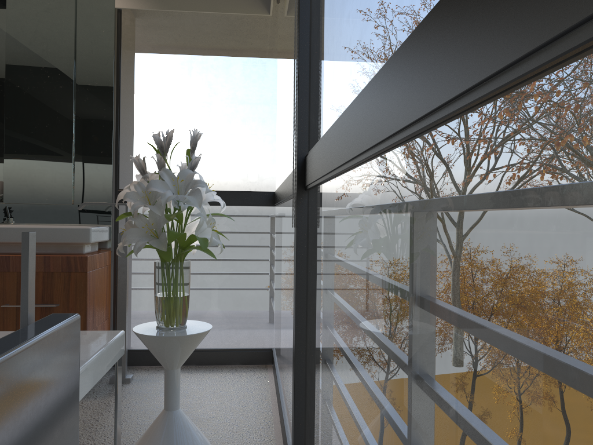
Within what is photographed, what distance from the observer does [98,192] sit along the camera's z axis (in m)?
3.10

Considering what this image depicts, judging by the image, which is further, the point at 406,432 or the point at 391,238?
the point at 406,432

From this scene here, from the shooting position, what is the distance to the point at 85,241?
8.87ft

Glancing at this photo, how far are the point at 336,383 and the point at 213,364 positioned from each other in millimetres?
1032

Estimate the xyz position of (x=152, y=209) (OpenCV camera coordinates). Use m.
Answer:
(-0.52, -0.03, 1.86)

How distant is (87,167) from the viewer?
3.10 meters

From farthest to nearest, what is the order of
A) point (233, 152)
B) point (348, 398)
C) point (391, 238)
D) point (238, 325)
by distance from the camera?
point (238, 325) → point (233, 152) → point (348, 398) → point (391, 238)

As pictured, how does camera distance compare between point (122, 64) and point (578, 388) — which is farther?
point (122, 64)

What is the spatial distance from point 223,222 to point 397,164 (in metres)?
4.07

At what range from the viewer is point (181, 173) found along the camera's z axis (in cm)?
195

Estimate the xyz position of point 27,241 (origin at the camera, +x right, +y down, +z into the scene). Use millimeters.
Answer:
(-510, 47, 974)

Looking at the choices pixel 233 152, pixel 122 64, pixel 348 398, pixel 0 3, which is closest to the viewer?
pixel 348 398

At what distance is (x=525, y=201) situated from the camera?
119 inches

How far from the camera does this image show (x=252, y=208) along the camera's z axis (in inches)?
224

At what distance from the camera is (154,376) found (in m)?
2.94

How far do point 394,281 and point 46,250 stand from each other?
73.6 inches

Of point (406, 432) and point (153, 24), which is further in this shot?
point (153, 24)

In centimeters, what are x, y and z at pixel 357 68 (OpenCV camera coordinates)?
(19, -48, 164)

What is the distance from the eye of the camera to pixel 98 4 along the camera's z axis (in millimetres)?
3104

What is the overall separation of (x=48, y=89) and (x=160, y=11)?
5.88 m

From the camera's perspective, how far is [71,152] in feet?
10.1

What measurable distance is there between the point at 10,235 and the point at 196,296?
2.80 metres

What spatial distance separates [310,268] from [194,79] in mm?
3723
